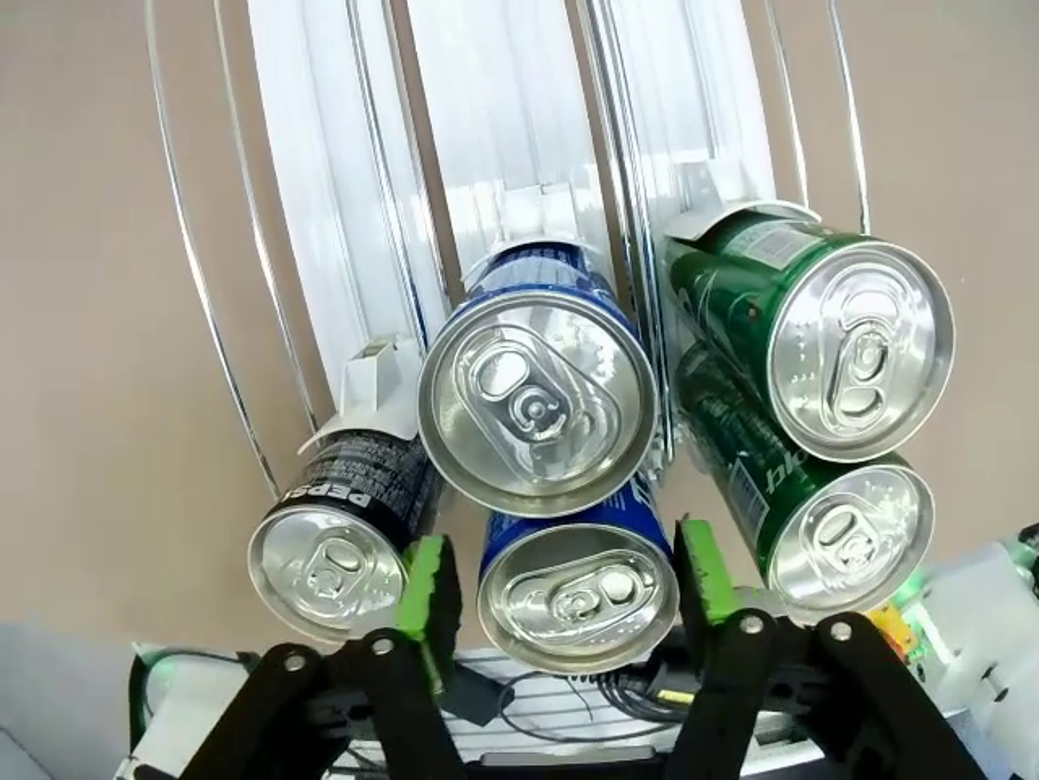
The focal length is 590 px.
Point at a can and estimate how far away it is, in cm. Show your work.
Pixel: (536, 382)
Endpoints: (426, 441), (631, 333)
Apparent size = √((631 − 426)² + (441 − 333)²) = 232 px
Real size ≈ 4.9 cm
Distance = focal length × real size / apparent size = 590 × 4.9 / 232 = 12.5 cm
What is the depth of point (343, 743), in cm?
9.8
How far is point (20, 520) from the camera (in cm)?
33.0
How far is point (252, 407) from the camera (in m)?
0.282
